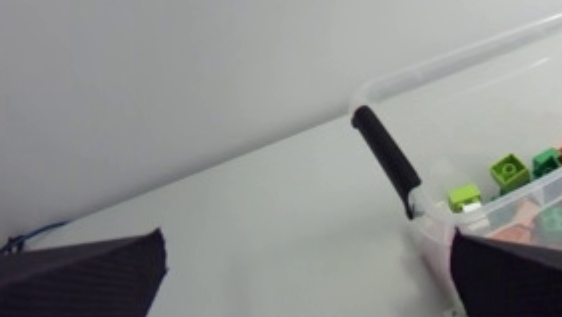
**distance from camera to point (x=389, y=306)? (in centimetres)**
40.8 cm

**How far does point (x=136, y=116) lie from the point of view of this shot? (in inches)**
24.7 in

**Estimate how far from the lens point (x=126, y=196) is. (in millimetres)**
699 mm

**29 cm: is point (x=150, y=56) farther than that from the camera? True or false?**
true

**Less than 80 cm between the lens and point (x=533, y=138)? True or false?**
true

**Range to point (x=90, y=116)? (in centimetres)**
61.2 cm

